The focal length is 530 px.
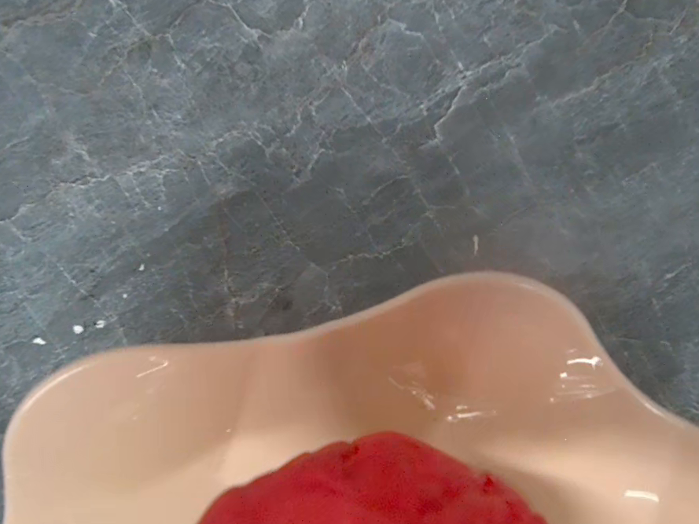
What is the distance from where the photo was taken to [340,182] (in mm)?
183

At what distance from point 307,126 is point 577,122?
9.3 centimetres

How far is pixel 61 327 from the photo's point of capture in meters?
0.18

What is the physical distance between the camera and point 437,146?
18.2cm

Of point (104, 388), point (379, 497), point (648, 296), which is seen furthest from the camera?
point (648, 296)

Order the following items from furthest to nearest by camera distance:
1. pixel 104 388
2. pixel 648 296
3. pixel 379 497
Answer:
pixel 648 296 → pixel 104 388 → pixel 379 497

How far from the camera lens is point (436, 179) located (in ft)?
0.60

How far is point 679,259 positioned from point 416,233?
0.09 meters

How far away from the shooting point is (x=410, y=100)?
184 millimetres

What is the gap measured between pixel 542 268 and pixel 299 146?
3.62 inches

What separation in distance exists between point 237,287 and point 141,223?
0.04 metres

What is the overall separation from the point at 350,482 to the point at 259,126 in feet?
0.45

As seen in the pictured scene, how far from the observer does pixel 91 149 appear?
188 millimetres

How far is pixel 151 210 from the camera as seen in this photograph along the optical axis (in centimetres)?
18.6

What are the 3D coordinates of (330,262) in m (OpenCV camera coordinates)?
(-0.006, 0.000, 0.181)

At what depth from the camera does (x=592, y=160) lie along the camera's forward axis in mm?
179

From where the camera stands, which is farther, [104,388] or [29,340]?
[29,340]

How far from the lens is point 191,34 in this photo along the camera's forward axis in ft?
0.62

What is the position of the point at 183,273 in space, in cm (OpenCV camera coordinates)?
(-5.6, 0.4, 18.4)

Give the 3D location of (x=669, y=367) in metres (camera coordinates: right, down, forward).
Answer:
(0.110, 0.034, 0.173)

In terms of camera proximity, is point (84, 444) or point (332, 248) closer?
point (84, 444)

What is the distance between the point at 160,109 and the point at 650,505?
0.19 m

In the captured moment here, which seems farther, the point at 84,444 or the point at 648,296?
the point at 648,296
